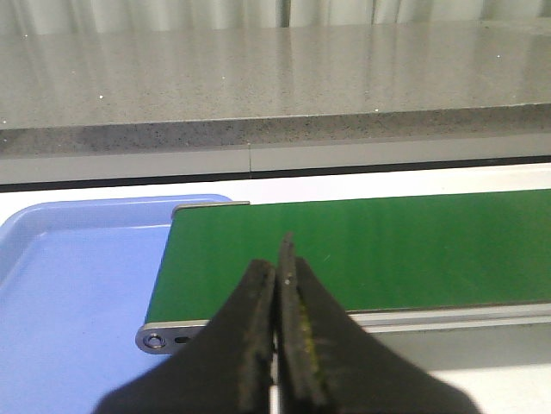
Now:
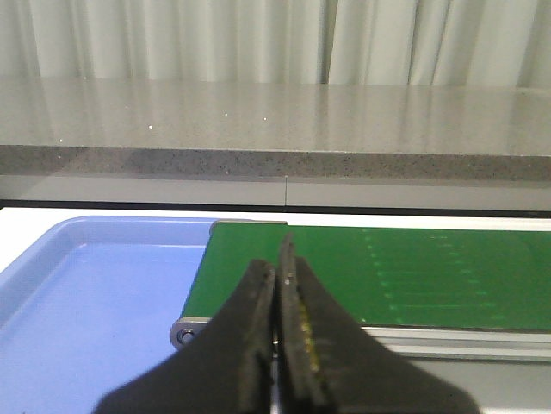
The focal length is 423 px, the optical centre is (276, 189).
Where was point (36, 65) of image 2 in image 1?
out of view
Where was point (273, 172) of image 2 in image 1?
[235, 141]
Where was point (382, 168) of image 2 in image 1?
[345, 129]
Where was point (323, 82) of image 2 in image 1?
[284, 25]
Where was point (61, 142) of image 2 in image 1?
[5, 124]
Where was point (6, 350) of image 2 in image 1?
out of view
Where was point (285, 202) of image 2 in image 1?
[249, 168]
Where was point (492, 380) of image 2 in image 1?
[448, 343]
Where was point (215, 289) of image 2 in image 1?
[179, 286]
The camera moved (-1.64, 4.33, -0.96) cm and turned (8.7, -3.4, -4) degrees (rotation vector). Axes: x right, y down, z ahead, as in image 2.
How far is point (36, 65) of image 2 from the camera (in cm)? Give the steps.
Match in image 1: out of view, so can't triangulate
Depth by eye ≈ 104.2 cm
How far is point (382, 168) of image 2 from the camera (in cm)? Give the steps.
Match in image 1: (345, 129)
Lens distortion: small
Corrected for the turn = (345, 129) rotated by (-8.7, 3.4, 4) degrees = (372, 199)
Parallax in y = 199 - 168 = 31 px
Pixels from centre = 199 - 189 = 10 px
Depth = (focal length × move down - pixels from centre × move ahead) / parallax = (423 × 4.33 - 10 × (-0.96)) / 31 = (1831.59 - (-9.6)) / 31 = 1841.19 / 31 = 59.4 cm
